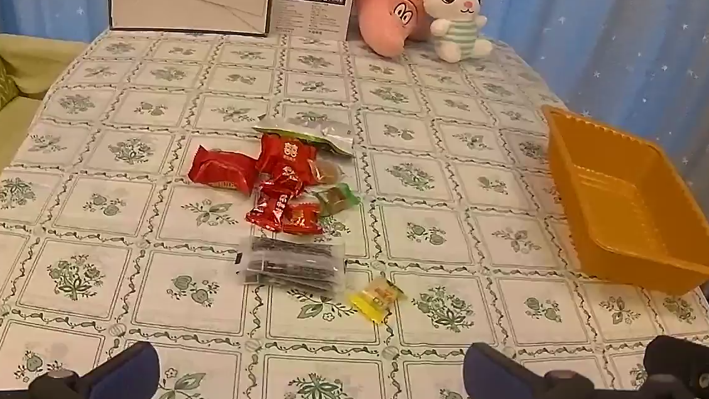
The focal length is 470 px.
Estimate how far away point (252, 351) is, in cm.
32.6
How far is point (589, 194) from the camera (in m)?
0.53
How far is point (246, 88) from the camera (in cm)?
58.5
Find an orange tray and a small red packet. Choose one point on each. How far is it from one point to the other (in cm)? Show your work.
Orange tray: pixel (639, 228), depth ≈ 49.7 cm
Small red packet: pixel (217, 168), depth ≈ 43.0 cm
Difference across the image ≈ 51.0 cm
Depth difference = 49.7 - 43.0 = 6.7 cm
Total distance = √(difference across the image² + depth difference²) = √(51.0² + 6.7²) = 51.4 cm
